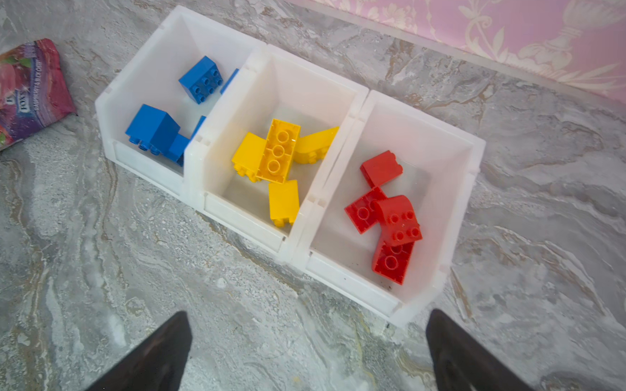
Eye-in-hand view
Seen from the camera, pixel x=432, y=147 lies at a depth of 26.0 cm.
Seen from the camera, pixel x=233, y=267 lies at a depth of 27.1 cm.
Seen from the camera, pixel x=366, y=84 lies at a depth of 34.3 cm.
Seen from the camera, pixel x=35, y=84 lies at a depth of 28.9 cm.
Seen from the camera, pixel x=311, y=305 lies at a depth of 26.5 cm.
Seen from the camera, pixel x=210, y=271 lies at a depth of 26.9 cm.
